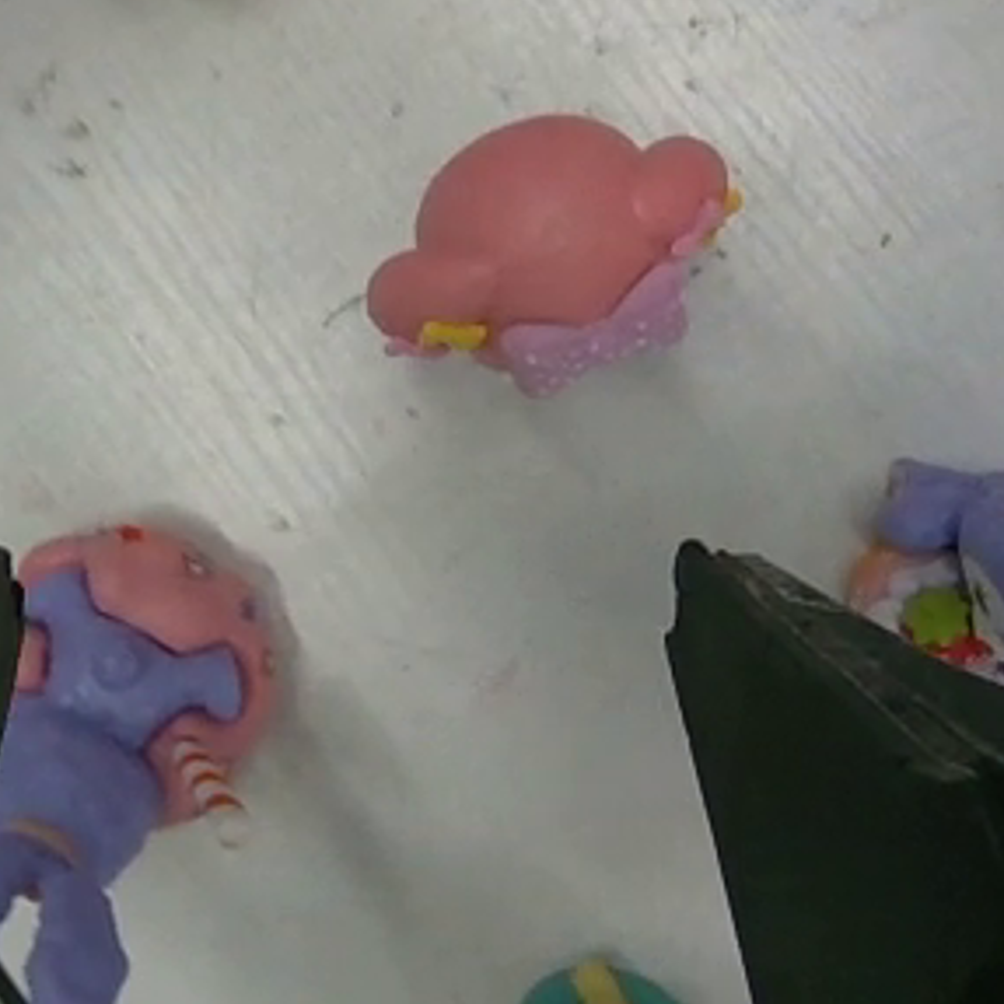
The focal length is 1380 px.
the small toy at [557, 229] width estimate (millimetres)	42
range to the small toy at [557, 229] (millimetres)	205
